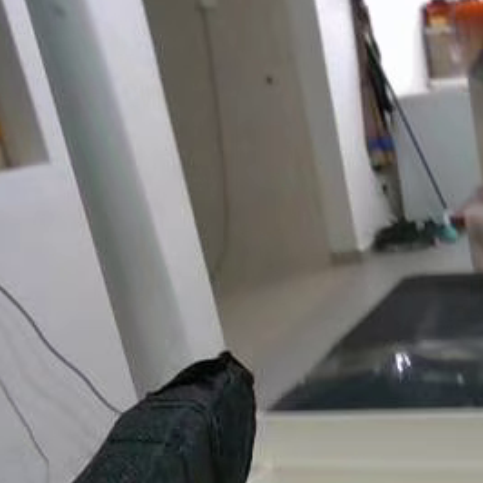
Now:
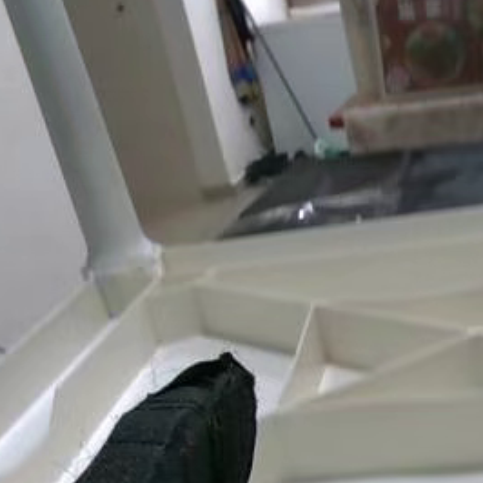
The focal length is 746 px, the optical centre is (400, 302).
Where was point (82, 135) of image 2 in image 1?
[138, 289]
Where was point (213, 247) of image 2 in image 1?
[278, 421]
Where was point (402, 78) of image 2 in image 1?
out of view
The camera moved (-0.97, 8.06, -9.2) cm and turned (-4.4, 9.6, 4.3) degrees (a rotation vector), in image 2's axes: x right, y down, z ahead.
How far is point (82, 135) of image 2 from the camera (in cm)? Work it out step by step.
Same point in image 1: (138, 289)
Lens distortion: small
Corrected for the turn = (138, 289) rotated by (4.4, -9.6, -4.3) degrees = (-16, 254)
Disparity in y = 254 - 135 = 119 px
Pixels from centre = 254 - 302 = -48 px
Depth = (focal length * move down - pixels from centre * move ahead) / disparity = (746 * 8.06 - (-48) * (-9.2)) / 119 = (6012.76 - 441.6) / 119 = 5571.16 / 119 = 46.8 cm
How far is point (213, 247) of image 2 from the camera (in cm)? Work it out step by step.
Same point in image 1: (278, 421)
Lens distortion: small
Corrected for the turn = (278, 421) rotated by (4.4, -9.6, -4.3) degrees = (154, 380)
Disparity in y = 380 - 247 = 133 px
Pixels from centre = 380 - 302 = 78 px
Depth = (focal length * move down - pixels from centre * move ahead) / disparity = (746 * 8.06 - 78 * (-9.2)) / 133 = (6012.76 - (-717.6)) / 133 = 6730.36 / 133 = 50.6 cm
